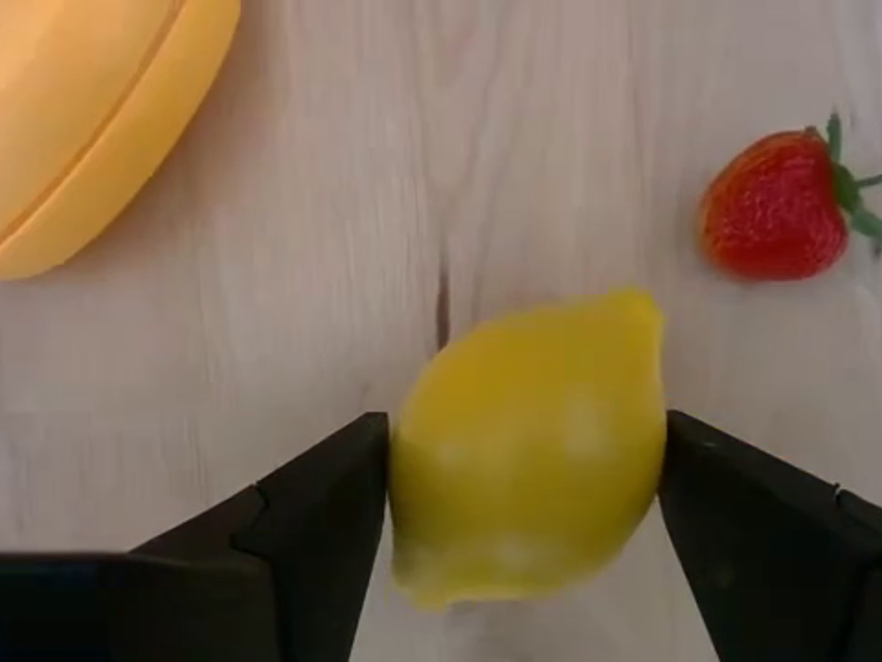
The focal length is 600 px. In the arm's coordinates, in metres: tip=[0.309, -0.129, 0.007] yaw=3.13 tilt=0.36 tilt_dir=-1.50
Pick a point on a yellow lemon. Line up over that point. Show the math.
Yellow lemon: at (531, 469)
Going straight down, the gripper lands at: (507, 441)
Offset right in the image ≈ 0.002 m
Offset up in the image ≈ -0.001 m
Image right, in the arm's axes = (cos(yaw), sin(yaw)) = (cos(3.13), sin(3.13)) = (-1.000, 0.012)
Image up, in the arm's axes = (-sin(yaw), cos(yaw)) = (-0.012, -1.000)
Move = offset right × image right + offset up × image up = 0.002 × (-1.000, 0.012) + (-0.001) × (-0.012, -1.000) = (-0.002, 0.001) m
New position = tip + move = (0.309, -0.129) + (-0.002, 0.001) = (0.307, -0.128) m
Distance to move = √((-0.002)² + 0.001²) = 0.002 m
Lined up to begin with (within 0.02 m)? 0.002 < 0.02, so yes
